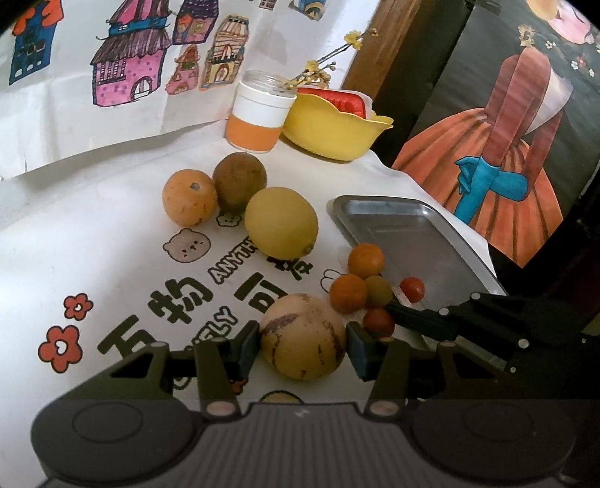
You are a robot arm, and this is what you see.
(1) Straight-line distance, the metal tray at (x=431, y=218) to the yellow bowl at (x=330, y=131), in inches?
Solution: 8.1
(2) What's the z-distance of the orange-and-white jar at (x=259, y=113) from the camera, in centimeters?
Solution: 32.7
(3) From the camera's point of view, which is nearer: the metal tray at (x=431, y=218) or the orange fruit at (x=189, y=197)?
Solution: orange fruit
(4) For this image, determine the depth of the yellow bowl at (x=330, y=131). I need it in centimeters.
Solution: 38.6
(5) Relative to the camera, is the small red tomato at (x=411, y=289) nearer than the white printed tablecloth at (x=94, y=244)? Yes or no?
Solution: No
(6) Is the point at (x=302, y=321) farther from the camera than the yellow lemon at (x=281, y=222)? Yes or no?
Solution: No
